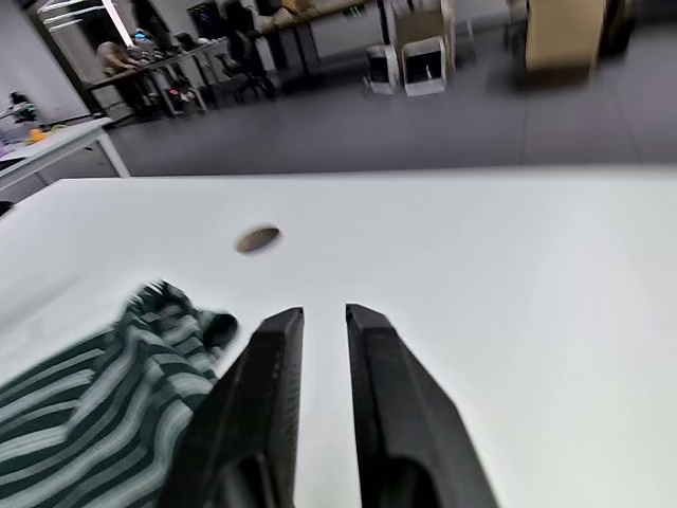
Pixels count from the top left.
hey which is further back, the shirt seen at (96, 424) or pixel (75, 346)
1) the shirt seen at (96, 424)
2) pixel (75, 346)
2) pixel (75, 346)
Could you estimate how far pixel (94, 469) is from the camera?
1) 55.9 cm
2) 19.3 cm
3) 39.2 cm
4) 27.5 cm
2) 19.3 cm
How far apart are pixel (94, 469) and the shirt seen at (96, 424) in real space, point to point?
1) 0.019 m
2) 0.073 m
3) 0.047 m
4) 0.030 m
4) 0.030 m
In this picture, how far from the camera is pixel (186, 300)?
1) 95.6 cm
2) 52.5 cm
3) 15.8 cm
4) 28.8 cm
4) 28.8 cm
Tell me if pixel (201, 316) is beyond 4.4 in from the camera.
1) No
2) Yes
2) Yes
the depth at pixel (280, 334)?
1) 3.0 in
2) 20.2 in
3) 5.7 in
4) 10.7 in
1) 3.0 in
